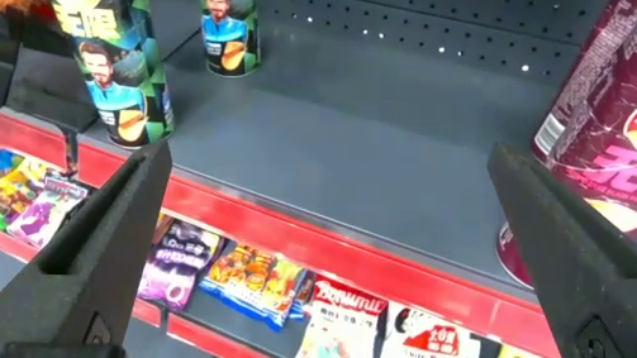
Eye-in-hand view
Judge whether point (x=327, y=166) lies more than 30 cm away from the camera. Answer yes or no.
yes

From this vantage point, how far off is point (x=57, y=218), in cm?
approximately 79 cm

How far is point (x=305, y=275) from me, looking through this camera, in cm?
approximately 74 cm

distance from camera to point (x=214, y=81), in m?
approximately 0.47 m

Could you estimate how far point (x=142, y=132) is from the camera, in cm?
approximately 37 cm

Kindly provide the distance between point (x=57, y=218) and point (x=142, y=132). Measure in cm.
approximately 56 cm

